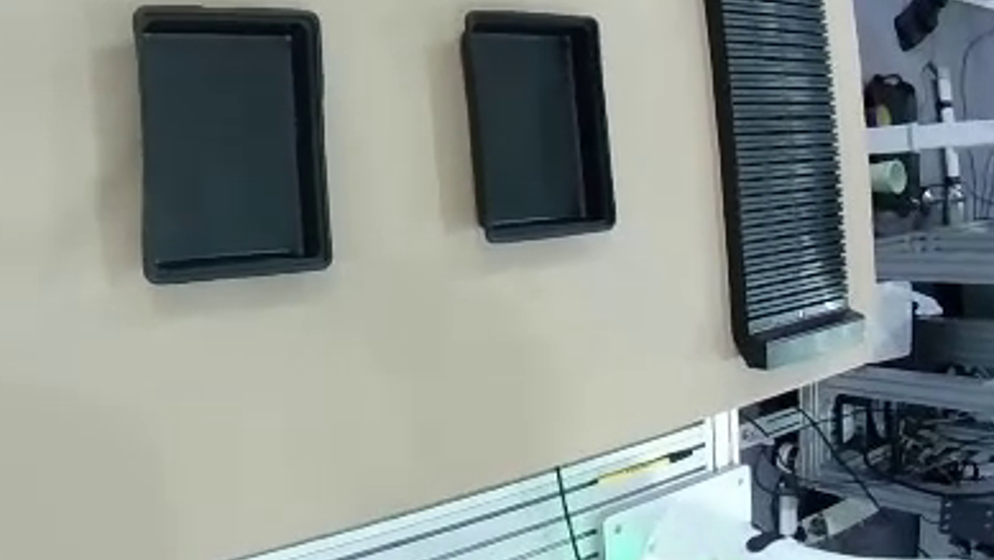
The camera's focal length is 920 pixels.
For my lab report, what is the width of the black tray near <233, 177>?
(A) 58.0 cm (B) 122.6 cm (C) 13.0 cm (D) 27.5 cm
C
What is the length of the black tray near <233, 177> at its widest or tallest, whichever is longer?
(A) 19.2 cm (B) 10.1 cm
A
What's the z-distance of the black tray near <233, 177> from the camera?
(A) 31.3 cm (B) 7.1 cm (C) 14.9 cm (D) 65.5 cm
D
